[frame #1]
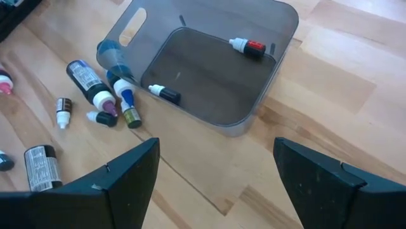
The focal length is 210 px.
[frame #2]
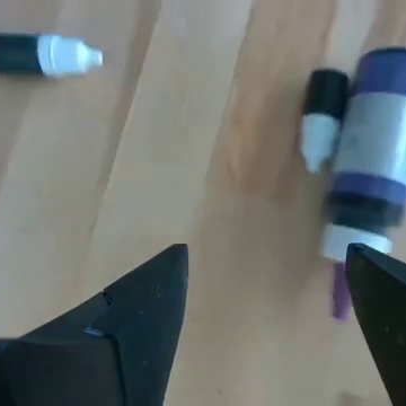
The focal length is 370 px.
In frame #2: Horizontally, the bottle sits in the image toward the right.
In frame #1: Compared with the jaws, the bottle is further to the left in the image.
